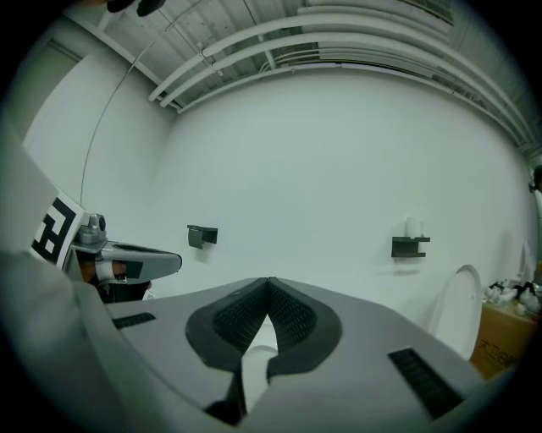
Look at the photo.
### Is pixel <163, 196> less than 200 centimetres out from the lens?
Yep.

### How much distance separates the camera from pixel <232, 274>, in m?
Roughly 0.700 metres.

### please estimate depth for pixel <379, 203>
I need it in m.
Roughly 0.525 metres.

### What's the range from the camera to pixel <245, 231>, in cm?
Roughly 71.8 centimetres.

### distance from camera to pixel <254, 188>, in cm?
Roughly 74.3 centimetres.

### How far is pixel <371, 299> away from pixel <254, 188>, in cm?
Roughly 86.8 centimetres.

